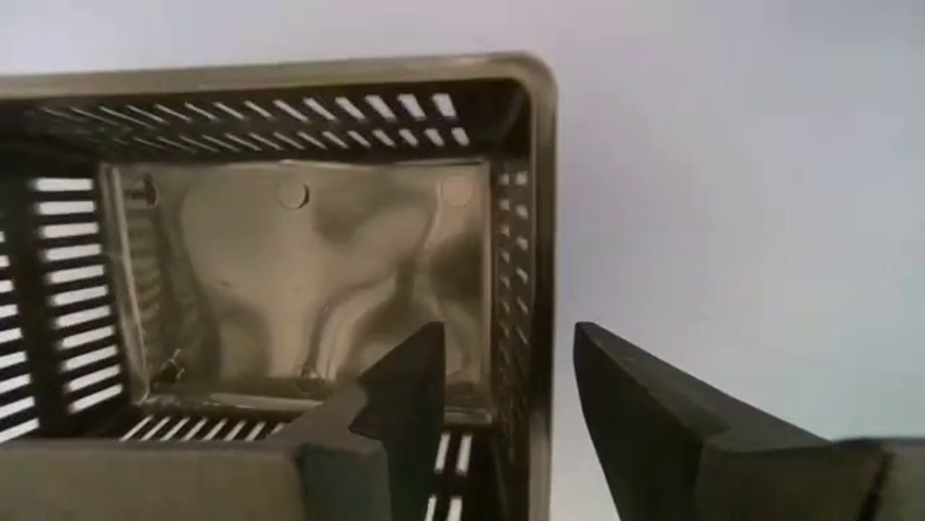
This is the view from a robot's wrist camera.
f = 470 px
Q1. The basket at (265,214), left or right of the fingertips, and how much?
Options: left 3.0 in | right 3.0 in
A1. left 3.0 in

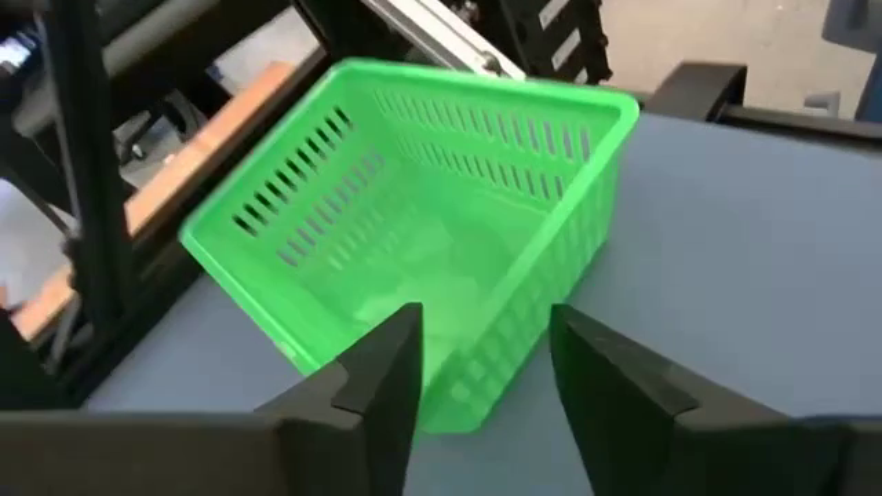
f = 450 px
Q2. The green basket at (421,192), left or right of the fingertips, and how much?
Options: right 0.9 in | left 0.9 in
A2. left 0.9 in

